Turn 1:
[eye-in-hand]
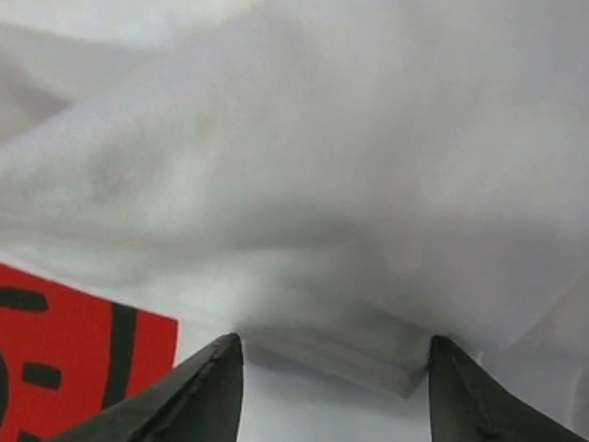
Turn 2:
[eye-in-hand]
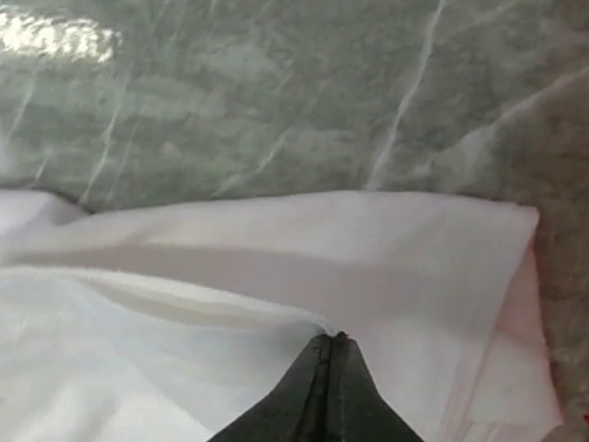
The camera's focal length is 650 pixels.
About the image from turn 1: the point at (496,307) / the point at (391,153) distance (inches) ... 1.6
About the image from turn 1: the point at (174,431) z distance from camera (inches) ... 3.7
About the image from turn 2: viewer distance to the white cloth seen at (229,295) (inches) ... 8.0
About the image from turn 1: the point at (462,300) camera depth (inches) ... 5.2
